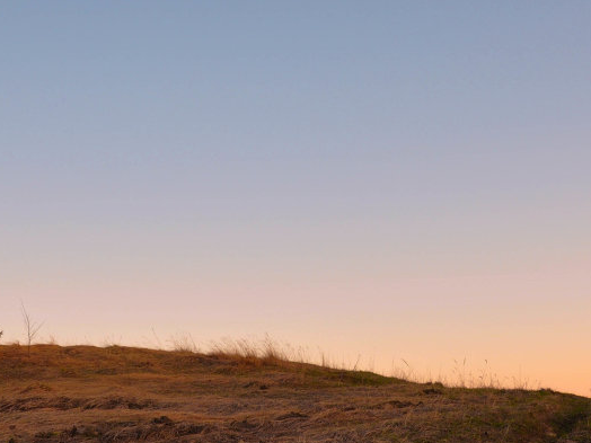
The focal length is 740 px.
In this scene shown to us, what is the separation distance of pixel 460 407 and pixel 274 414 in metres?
5.08

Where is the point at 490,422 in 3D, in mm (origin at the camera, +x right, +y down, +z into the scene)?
(4723, 4921, 17281)

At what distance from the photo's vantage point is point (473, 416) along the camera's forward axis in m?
17.7

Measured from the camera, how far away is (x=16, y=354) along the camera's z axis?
35.3 metres

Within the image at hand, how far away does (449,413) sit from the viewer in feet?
59.6

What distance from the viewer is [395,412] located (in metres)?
19.3

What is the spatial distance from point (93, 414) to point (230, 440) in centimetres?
589

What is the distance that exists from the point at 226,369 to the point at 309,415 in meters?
13.3

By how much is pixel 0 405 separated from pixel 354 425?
11.9 m

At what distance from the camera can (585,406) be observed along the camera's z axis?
20378mm

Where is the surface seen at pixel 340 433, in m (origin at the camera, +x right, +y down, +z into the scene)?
(1.03, 4.87, 16.71)

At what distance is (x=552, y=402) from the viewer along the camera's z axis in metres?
20.0

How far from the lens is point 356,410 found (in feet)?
65.2

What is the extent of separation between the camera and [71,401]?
23.8 metres

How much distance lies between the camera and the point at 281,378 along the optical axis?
29478mm

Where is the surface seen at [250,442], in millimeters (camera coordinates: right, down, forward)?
(-928, 4871, 16321)

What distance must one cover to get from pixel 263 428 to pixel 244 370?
46.2ft
